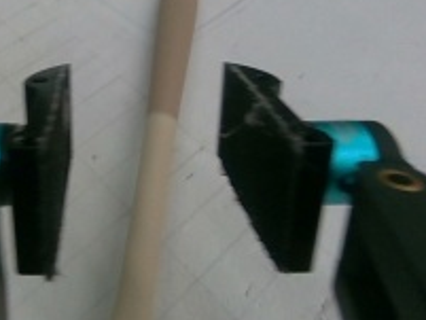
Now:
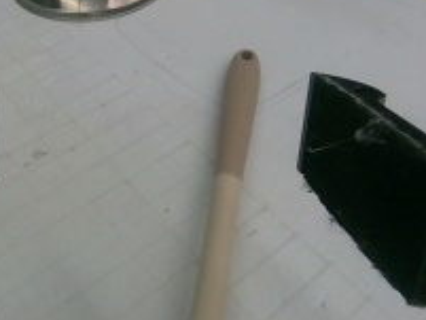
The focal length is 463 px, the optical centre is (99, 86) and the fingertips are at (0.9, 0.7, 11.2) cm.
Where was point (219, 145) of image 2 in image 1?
[152, 79]
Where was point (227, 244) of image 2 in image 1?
[161, 193]
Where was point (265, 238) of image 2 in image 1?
[203, 181]
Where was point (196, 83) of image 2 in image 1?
[127, 8]
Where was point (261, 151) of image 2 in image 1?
[199, 82]
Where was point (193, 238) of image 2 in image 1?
[124, 187]
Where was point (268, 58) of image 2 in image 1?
out of view
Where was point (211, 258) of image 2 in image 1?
[142, 210]
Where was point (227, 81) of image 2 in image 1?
[162, 5]
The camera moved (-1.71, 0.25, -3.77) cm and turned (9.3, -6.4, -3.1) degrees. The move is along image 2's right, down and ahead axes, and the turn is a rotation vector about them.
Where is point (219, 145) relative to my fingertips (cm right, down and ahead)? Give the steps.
Match in image 1: (152, 79)
Lens distortion: small
Without the rotation = (152, 79) rotated by (-9.3, 6.4, 3.1) degrees = (205, 160)
Disparity in y = 160 - 145 = 15 px
Pixels from centre = 160 - 86 = 74 px
Depth = (focal length * move down - pixels from centre * move ahead) / disparity = (463 * 0.25 - 74 * (-3.77)) / 15 = (115.75 - (-278.98)) / 15 = 394.73 / 15 = 26.3 cm
Right of the camera = (x - centre x) * depth / focal length = (219 - 99) * 26.3 / 463 = 6.8 cm
Down from the camera = (y - centre y) * depth / focal length = (145 - 86) * 26.3 / 463 = 3.4 cm
Offset = (right, down, depth) - fingertips = (6.8, 3.4, 26.3) - (0.9, 0.7, 11.2) = (5.9, 2.7, 15.1) cm
Between the fingers? no
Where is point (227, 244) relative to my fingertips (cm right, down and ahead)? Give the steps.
Match in image 1: (161, 193)
Lens distortion: small
Without the rotation = (161, 193) rotated by (-9.3, 6.4, 3.1) degrees = (211, 284)
Disparity in y = 284 - 244 = 40 px
Pixels from centre = 284 - 86 = 198 px
Depth = (focal length * move down - pixels from centre * move ahead) / disparity = (463 * 0.25 - 198 * (-3.77)) / 40 = (115.75 - (-746.46)) / 40 = 862.21 / 40 = 21.6 cm
Right of the camera = (x - centre x) * depth / focal length = (227 - 99) * 21.6 / 463 = 6.0 cm
Down from the camera = (y - centre y) * depth / focal length = (244 - 86) * 21.6 / 463 = 7.4 cm
Offset = (right, down, depth) - fingertips = (6.0, 7.4, 21.6) - (0.9, 0.7, 11.2) = (5.1, 6.7, 10.4) cm
Between the fingers? no
